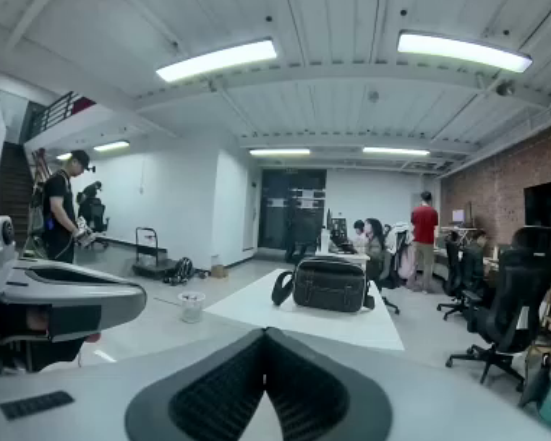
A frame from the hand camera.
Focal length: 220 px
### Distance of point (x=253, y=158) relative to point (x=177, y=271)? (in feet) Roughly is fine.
The estimated distance from point (x=253, y=158) to point (x=177, y=271) is 10 ft.

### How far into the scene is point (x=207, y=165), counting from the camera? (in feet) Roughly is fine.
Relative to the camera, point (x=207, y=165) sits at a depth of 12 ft.

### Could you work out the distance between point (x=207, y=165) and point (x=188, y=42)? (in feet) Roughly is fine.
The distance from point (x=207, y=165) to point (x=188, y=42) is 7 ft.

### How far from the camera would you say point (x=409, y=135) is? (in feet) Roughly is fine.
From where the picture was taken, point (x=409, y=135) is about 11 ft away.

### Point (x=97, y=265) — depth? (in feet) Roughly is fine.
Along the camera's viewing axis, point (x=97, y=265) is 10 ft out.

